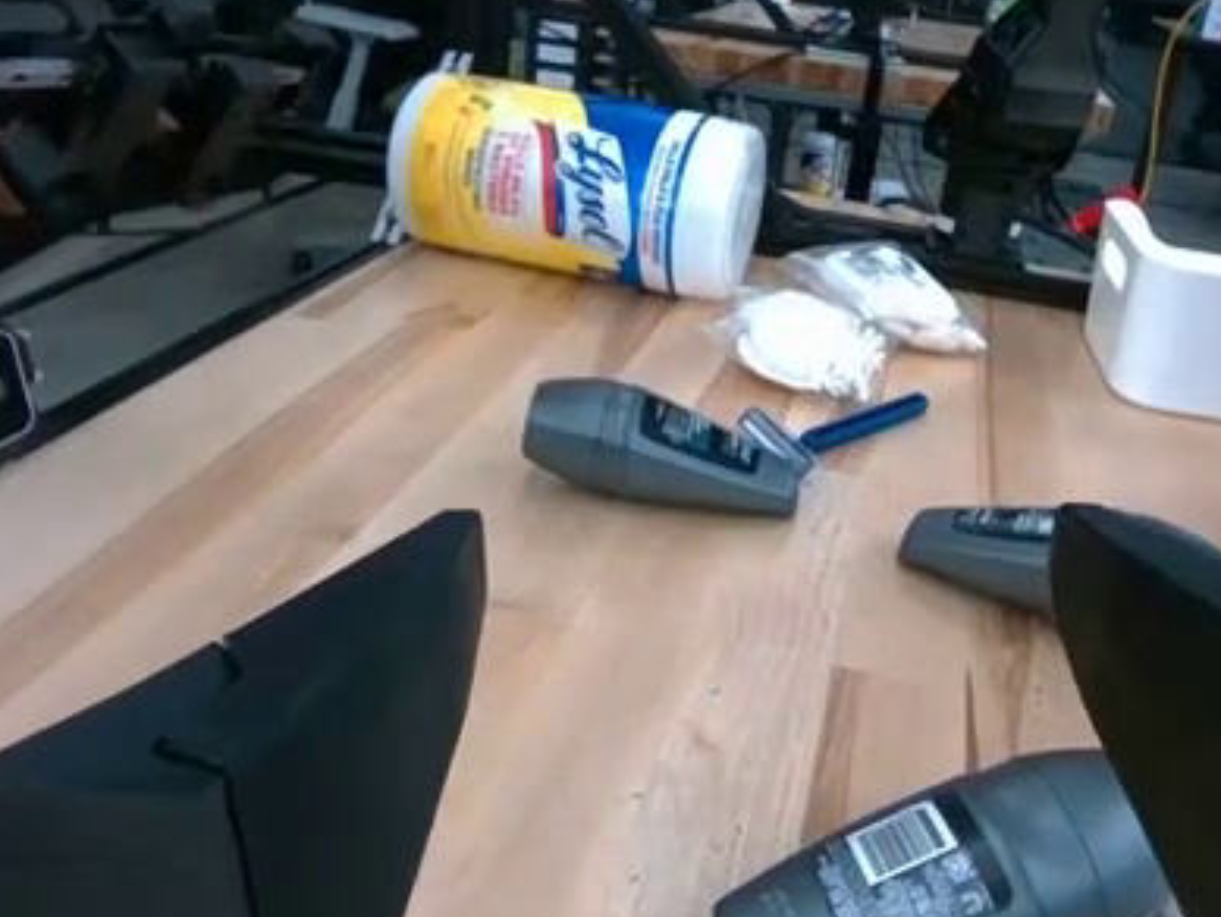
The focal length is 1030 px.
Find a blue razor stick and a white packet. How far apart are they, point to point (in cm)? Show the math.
Blue razor stick: at (871, 422), depth ≈ 48.7 cm
White packet: at (864, 274), depth ≈ 56.6 cm
Gap in the image plane ≈ 7.9 cm
Depth gap = 56.6 − 48.7 = 7.9 cm
Distance = √(gap in the image plane² + depth gap²) = √(7.9² + 7.9²) = 11.2 cm
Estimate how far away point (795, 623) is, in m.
0.355
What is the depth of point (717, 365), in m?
0.539
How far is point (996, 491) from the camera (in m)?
0.451
